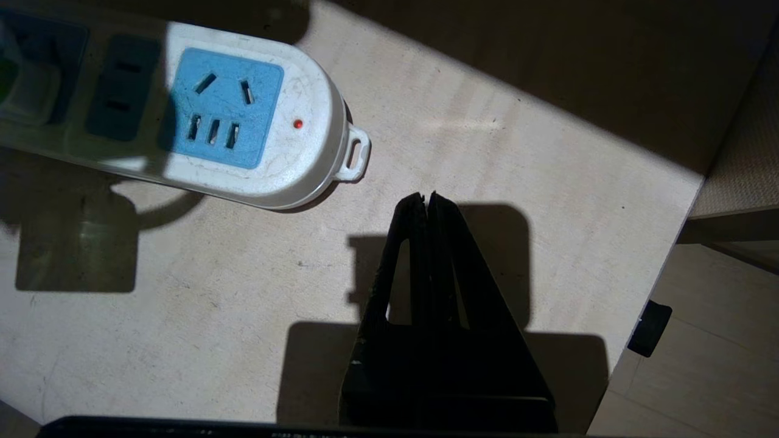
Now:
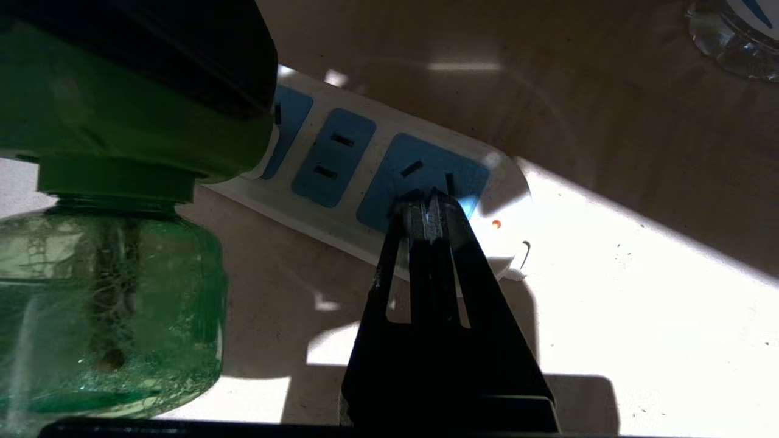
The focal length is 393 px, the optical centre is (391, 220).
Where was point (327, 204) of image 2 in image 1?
moved
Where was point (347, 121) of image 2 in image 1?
moved
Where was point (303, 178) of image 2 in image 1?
moved
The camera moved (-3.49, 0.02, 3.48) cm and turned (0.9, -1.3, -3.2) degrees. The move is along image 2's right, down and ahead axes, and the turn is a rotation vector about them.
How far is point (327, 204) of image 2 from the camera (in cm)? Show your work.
Same point in image 1: it moved, so can't triangulate
Depth by eye ~ 11.3 cm
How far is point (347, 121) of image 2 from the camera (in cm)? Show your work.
Same point in image 1: it moved, so can't triangulate
Depth by eye ~ 11.5 cm
